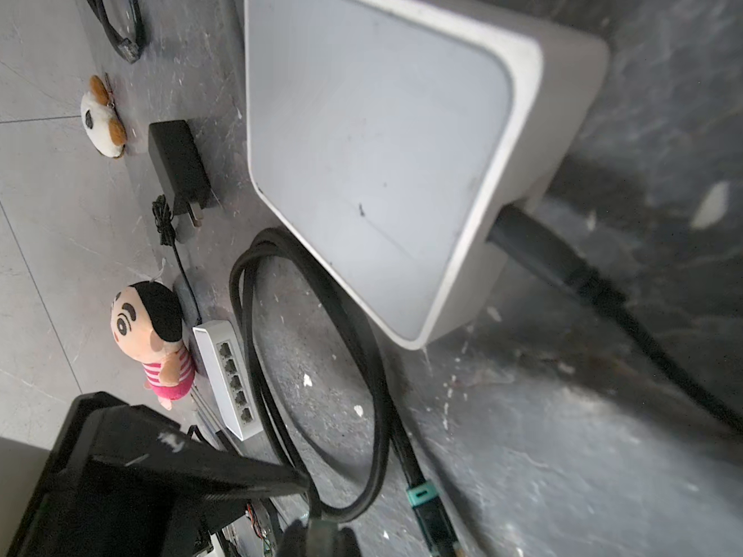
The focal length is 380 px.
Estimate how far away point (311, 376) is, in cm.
22.3
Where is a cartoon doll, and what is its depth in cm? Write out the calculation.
Pixel: (147, 323)
Endpoints: (137, 282), (168, 408)
Size in pixels = sqrt((168 - 137)^2 + (408 - 282)^2) = 130 px
True size: about 18.8 cm
Depth = focal length * true size / size in pixels = 380 * 18.8 / 130 = 55.0 cm
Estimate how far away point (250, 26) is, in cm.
11.8
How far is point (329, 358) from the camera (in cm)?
19.6
